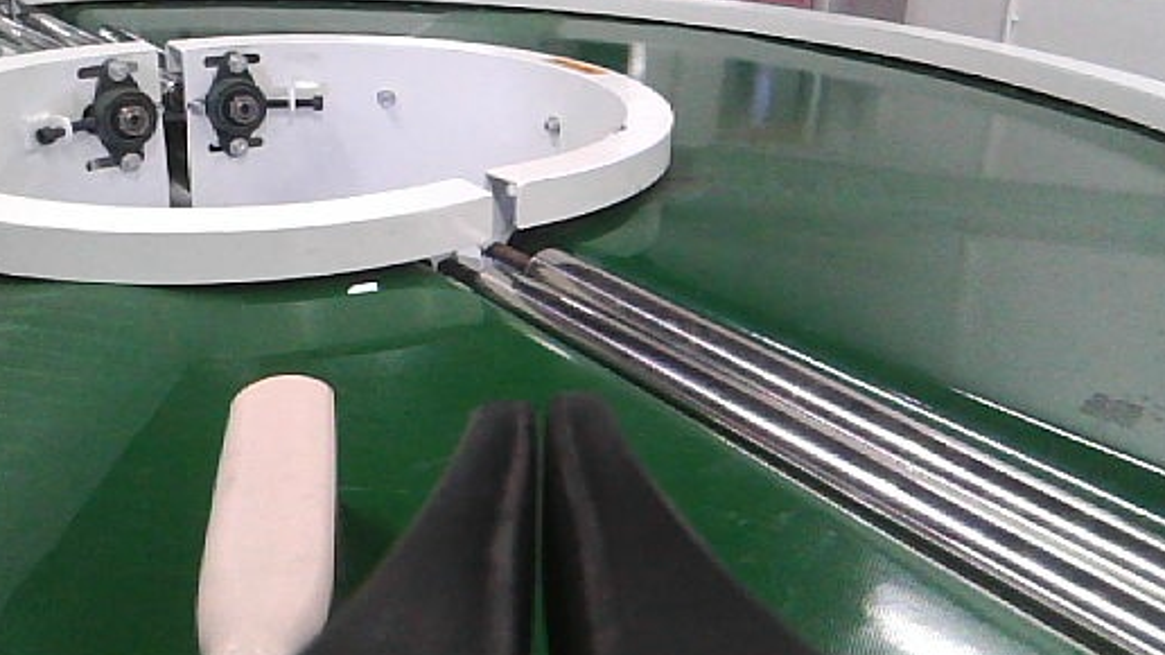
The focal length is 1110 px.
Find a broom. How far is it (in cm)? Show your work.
Pixel: (272, 534)
Endpoints: (201, 553), (336, 566)
Span in pixels = √((336 − 201)² + (566 − 553)²) = 136 px
Real span ≈ 4.1 cm
Distance = focal length × real span ÷ span in pixels = 1110 × 4.1 ÷ 136 = 33.5 cm
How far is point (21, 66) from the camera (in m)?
0.980
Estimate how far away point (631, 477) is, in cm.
9.6
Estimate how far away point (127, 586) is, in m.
0.390
